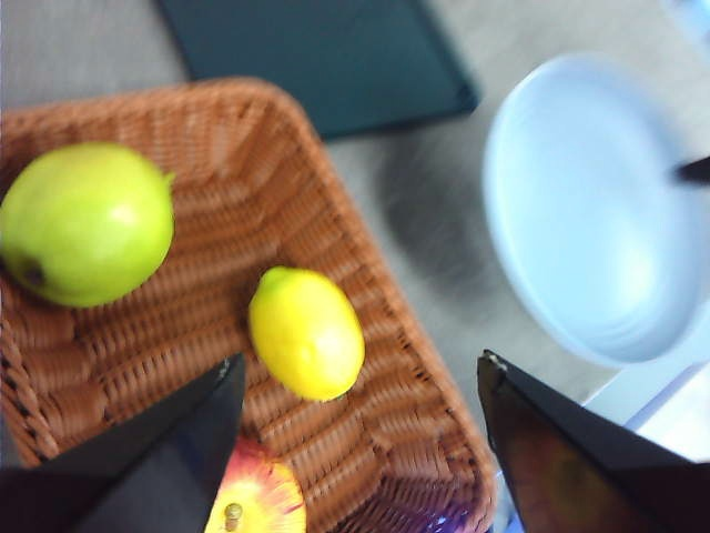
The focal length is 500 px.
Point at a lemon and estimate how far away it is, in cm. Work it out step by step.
Position in the image: (307, 334)
Opposite edges: (306, 269), (306, 400)
Apparent size = 400 - 269 = 131 px
True size ≈ 7.2 cm
Distance from the camera = focal length × true size / apparent size = 500 × 7.2 / 131 = 27.5 cm
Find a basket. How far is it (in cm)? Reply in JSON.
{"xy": [411, 368], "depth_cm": 29.7}
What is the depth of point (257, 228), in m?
0.335
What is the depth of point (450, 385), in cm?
29.4
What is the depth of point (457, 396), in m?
0.293
